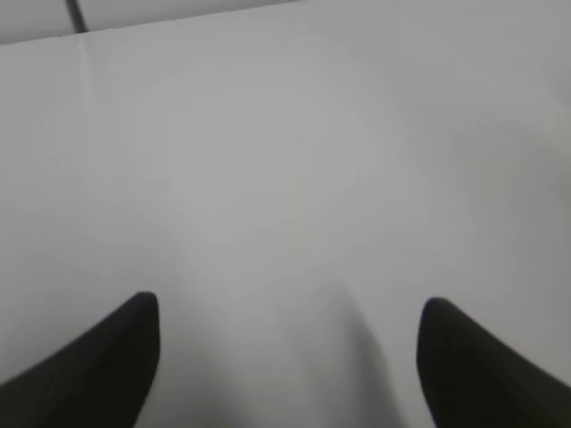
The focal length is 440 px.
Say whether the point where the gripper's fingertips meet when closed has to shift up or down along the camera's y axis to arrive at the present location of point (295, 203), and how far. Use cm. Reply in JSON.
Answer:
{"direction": "up", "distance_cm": 3.0}

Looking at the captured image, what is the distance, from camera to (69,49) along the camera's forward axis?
0.982ft

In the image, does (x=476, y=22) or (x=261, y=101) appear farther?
(x=476, y=22)

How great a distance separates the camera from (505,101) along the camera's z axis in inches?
10.79

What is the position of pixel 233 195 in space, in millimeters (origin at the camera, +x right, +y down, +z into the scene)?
(-24, -2, 205)

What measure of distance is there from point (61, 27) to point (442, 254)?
309 millimetres

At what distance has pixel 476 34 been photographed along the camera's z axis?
34.2cm

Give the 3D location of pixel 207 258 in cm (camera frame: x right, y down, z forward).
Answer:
(-3.2, 2.4, 17.8)

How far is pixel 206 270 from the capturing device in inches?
6.84

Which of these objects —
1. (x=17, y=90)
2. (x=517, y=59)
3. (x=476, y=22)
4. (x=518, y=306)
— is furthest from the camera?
(x=476, y=22)

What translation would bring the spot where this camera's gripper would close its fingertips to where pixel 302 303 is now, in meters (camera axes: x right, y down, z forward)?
(0.004, 0.007, 0.044)

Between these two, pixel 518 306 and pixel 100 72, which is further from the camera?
pixel 100 72

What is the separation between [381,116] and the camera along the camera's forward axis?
10.12 inches

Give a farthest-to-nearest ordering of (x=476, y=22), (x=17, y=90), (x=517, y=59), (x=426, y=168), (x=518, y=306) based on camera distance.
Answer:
(x=476, y=22), (x=517, y=59), (x=17, y=90), (x=426, y=168), (x=518, y=306)

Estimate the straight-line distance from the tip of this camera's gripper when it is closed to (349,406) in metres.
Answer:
0.042

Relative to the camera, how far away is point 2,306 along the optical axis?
159mm

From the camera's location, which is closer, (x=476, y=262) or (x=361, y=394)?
(x=361, y=394)

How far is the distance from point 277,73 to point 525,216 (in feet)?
0.554

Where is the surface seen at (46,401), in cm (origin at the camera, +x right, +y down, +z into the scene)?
(-3.8, 3.2, 7.0)

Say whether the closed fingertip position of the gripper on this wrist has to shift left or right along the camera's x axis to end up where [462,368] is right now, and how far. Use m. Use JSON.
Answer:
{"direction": "right", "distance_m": 0.036}

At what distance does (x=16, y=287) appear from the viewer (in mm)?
165

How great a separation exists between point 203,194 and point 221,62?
127mm

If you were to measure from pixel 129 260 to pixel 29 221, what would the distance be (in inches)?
2.00

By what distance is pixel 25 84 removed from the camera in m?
0.266

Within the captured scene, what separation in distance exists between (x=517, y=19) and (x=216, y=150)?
0.294m

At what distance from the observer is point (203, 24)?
1.102 ft
